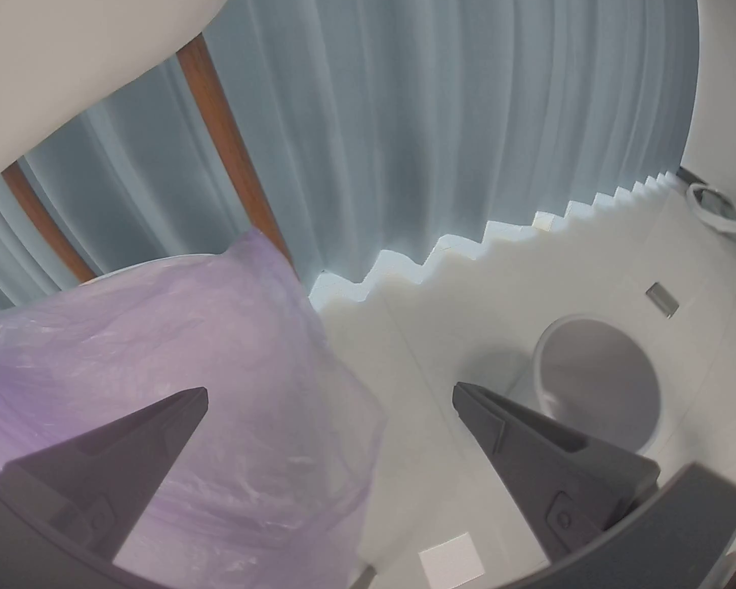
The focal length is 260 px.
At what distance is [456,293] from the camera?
2.377ft

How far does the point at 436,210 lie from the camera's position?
2.244ft

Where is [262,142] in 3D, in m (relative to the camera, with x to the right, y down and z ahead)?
(-0.190, -0.281, 0.408)

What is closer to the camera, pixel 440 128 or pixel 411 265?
pixel 440 128

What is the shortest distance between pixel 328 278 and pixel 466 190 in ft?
1.492

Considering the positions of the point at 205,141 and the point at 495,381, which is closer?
the point at 205,141

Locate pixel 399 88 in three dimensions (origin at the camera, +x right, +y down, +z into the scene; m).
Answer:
(0.076, -0.402, 0.429)

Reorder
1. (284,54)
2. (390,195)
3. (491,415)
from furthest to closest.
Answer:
1. (390,195)
2. (284,54)
3. (491,415)

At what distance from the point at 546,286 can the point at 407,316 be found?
1.399 ft

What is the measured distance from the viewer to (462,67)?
45.1 centimetres

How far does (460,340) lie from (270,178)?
1.846 ft

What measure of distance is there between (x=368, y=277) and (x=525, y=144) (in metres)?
0.607

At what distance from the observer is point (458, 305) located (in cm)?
69.7

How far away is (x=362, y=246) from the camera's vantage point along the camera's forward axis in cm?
65.9

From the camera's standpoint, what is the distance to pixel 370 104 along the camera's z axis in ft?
1.535

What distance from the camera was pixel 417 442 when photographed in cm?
49.0

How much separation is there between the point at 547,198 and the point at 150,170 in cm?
111.9

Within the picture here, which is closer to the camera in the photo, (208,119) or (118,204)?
(208,119)

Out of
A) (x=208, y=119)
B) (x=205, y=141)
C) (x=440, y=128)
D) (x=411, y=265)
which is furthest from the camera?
(x=411, y=265)

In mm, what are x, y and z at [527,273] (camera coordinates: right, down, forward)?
(483, -51, 740)

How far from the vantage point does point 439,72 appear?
0.421 metres

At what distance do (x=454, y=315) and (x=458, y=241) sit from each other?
260 millimetres

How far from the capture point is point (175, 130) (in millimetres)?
338
